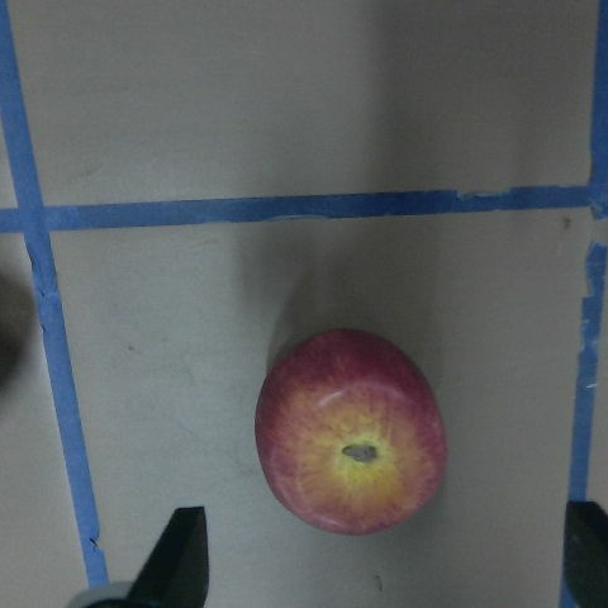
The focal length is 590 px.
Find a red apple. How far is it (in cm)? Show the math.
Position in the image: (351, 430)
Edge pixels: (316, 336), (381, 530)
Apparent span = √((381 - 316)² + (530 - 336)²) = 205 px
Physical span ≈ 7.9 cm
Depth = focal length · physical span / apparent span = 590 · 7.9 / 205 = 22.7 cm
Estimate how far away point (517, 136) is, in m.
0.242
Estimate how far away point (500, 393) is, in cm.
27.5
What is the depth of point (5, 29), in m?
0.216
